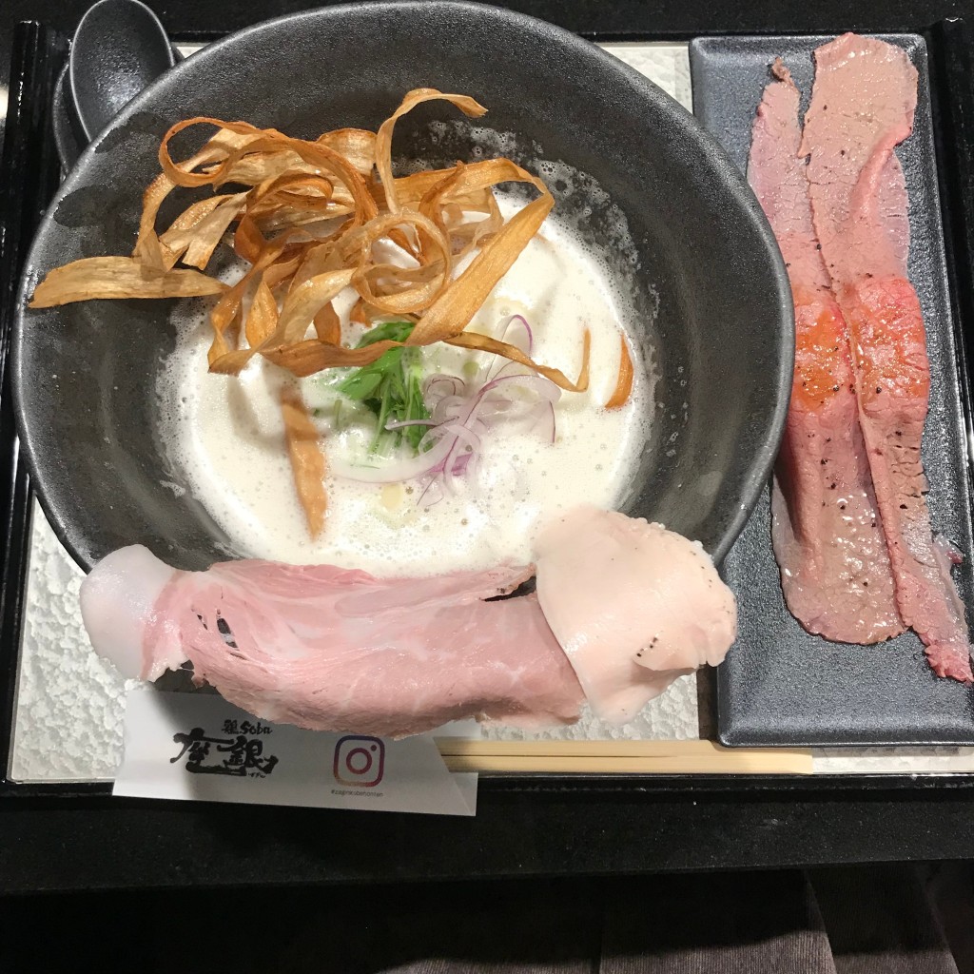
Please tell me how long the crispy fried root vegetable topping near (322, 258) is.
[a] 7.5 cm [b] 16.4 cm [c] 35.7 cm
[b]
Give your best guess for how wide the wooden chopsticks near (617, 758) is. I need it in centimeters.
1.0 cm
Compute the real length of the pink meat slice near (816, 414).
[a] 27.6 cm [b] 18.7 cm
[b]
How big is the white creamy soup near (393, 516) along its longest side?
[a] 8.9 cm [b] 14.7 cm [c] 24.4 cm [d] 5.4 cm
[b]
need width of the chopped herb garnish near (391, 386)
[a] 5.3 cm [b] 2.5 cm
[b]
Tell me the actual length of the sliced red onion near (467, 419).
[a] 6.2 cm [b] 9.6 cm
[a]
